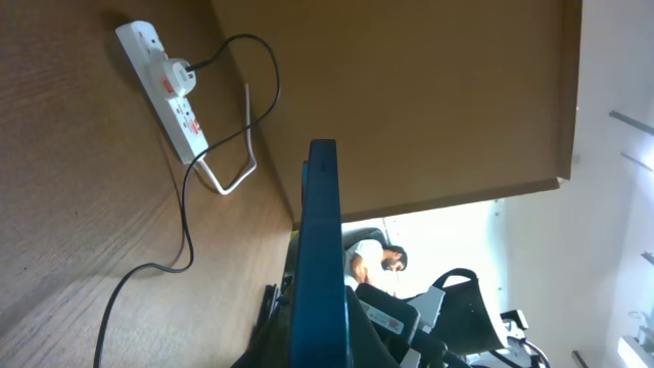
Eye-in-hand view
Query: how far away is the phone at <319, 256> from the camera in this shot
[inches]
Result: That's 3.2 in.
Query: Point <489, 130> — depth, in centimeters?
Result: Approximately 87.0 cm.
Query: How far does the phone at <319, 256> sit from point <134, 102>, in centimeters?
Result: About 45.7 cm.
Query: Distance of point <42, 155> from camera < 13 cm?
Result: nope
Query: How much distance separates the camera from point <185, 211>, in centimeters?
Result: Approximately 49.7 cm.
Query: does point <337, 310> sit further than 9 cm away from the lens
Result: nope
